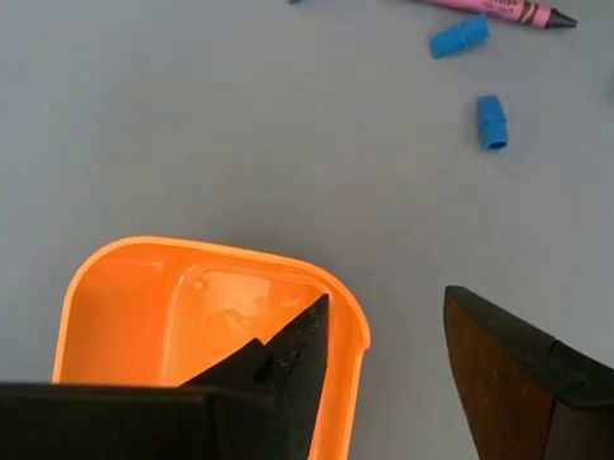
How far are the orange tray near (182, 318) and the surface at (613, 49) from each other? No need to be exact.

0.23 m.

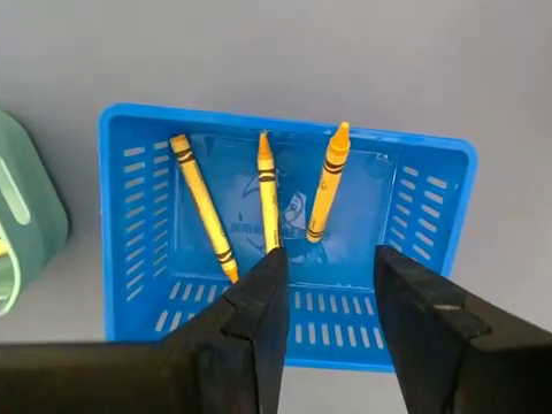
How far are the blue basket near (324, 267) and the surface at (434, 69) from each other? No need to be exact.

0.12 m.

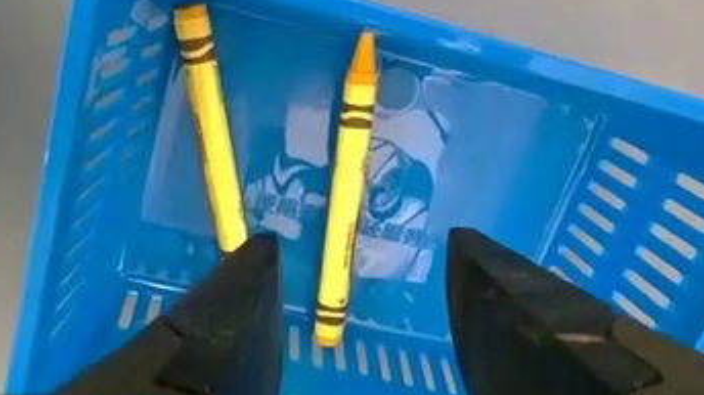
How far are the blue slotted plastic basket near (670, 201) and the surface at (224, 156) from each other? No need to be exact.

0.11 m.

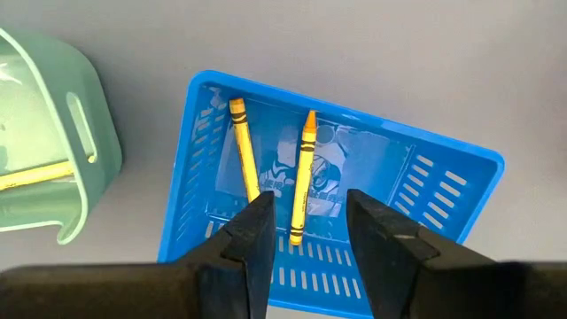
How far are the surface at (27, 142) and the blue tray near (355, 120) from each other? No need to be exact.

0.19 m.

